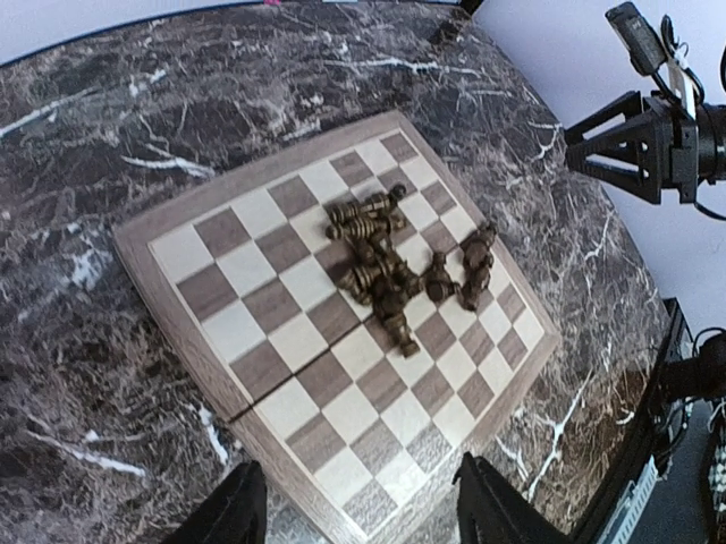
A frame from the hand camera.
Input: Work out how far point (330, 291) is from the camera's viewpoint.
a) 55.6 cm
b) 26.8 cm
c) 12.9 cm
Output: b)
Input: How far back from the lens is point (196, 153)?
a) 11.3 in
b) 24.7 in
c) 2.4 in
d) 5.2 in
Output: a)
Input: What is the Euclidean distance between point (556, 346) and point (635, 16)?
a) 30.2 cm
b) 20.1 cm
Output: a)
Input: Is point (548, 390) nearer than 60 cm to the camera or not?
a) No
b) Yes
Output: b)
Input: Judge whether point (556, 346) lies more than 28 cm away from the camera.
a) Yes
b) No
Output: a)
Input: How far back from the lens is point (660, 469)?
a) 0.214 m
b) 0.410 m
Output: b)
